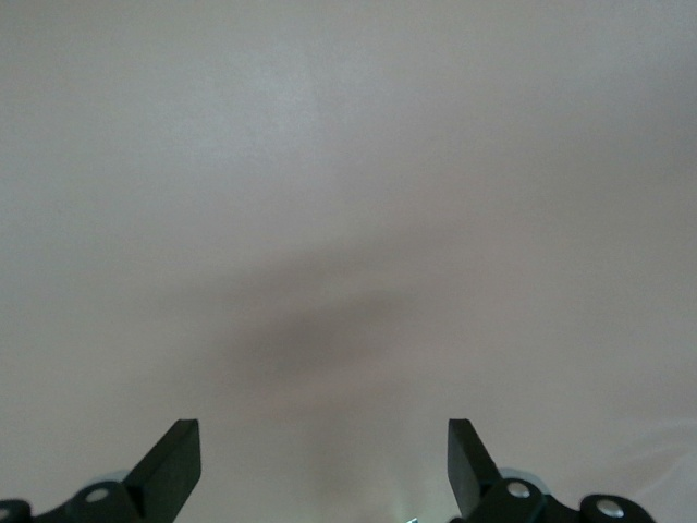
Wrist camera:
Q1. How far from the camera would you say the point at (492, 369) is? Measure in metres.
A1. around 0.602 metres

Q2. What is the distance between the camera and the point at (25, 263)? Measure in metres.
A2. around 0.491 metres

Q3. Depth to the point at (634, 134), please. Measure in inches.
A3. around 21.8 inches

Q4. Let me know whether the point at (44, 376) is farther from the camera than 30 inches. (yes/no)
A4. no

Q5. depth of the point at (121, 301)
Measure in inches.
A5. around 20.3 inches

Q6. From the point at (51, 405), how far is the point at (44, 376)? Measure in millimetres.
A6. around 41 millimetres

